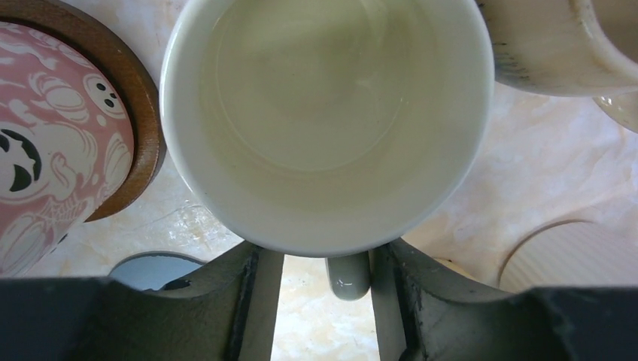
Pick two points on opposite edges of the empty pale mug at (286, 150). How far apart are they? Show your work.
Physical span ≈ 7.8 cm
Opposite edges: (169, 150), (477, 150)
Apparent span = 477 − 169 = 308 px
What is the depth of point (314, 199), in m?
0.10
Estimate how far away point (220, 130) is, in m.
0.10
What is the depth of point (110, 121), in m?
0.13
